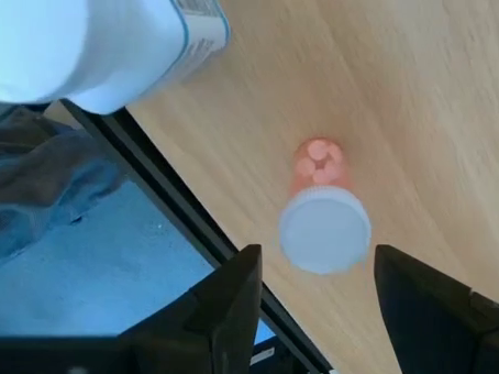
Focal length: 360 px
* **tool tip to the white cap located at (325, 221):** 0.016 meters
